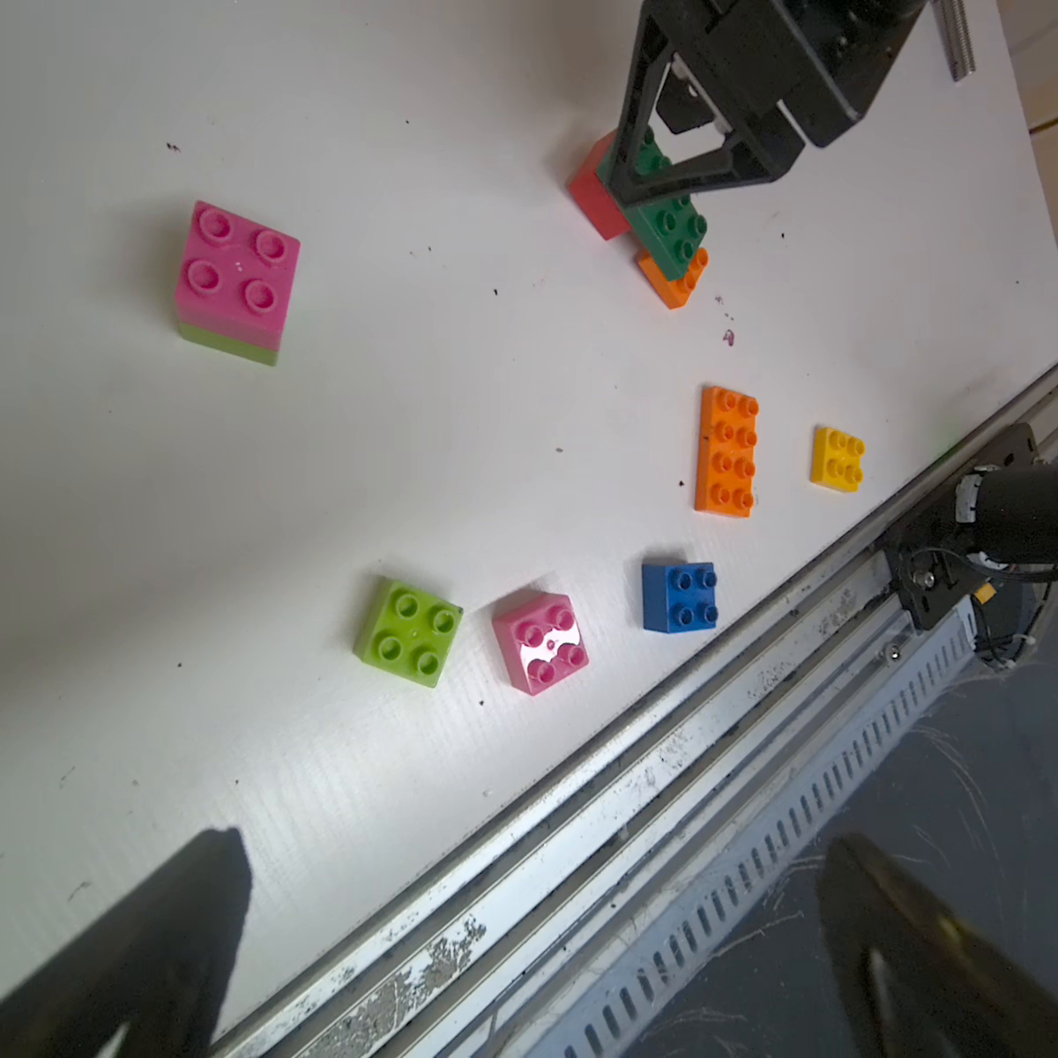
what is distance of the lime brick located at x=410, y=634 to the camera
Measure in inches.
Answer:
9 in
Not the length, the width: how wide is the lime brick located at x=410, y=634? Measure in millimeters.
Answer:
35 mm
